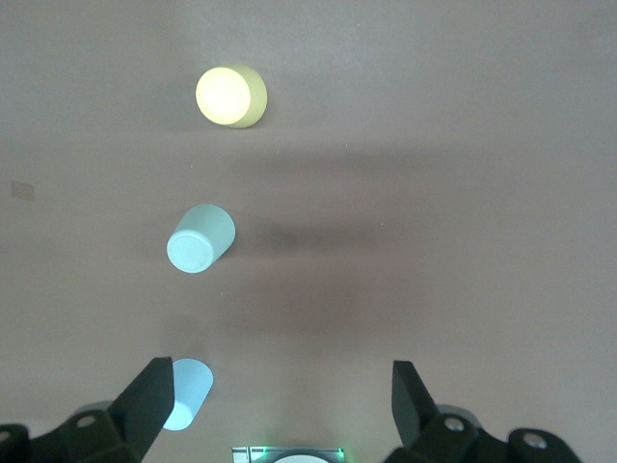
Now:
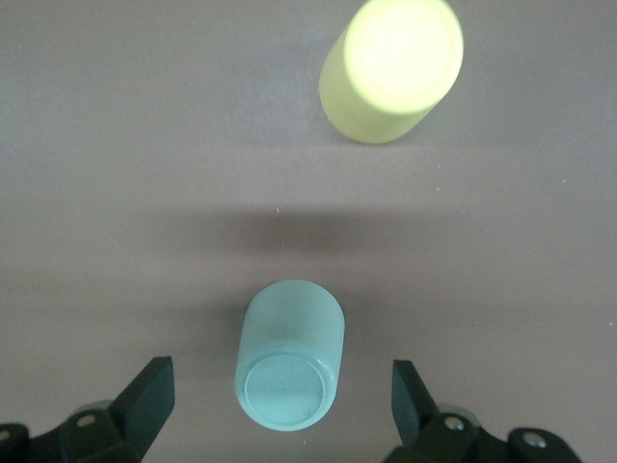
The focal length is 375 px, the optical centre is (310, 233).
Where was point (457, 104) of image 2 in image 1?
[283, 104]
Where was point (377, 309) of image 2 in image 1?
[252, 218]
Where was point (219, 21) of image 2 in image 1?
[147, 62]
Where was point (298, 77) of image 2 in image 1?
[194, 92]
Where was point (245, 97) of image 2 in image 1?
[166, 104]
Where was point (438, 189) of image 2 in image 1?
[278, 151]
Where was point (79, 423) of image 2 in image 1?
on the gripper
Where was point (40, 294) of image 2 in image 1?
[68, 217]
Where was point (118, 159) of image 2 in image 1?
[101, 141]
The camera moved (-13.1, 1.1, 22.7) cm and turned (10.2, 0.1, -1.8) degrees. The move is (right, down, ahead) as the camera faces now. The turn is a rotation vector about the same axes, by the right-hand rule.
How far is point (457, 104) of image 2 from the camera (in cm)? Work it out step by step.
Same point in image 1: (283, 104)
Lens distortion: small
With the camera's turn undone = (283, 104) rotated by (-10.2, -0.1, 1.8) degrees = (286, 174)
Disparity in x = 286 - 457 = -171 px
Pixels from centre = 286 - 310 = -24 px
Depth = (focal length * move right - pixels from centre * move ahead) / disparity = (375 * (-13.1) - (-24) * 22.7) / (-171) = (-4912.5 - (-544.8)) / (-171) = -4367.7 / (-171) = 25.5 cm
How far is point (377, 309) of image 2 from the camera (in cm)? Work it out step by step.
Same point in image 1: (252, 218)
Lens distortion: small
With the camera's turn undone = (252, 218) rotated by (-10.2, -0.1, 1.8) degrees = (250, 283)
Disparity in x = 250 - 377 = -127 px
Pixels from centre = 250 - 310 = -60 px
Depth = (focal length * move right - pixels from centre * move ahead) / disparity = (375 * (-13.1) - (-60) * 22.7) / (-127) = (-4912.5 - (-1362)) / (-127) = -3550.5 / (-127) = 28.0 cm
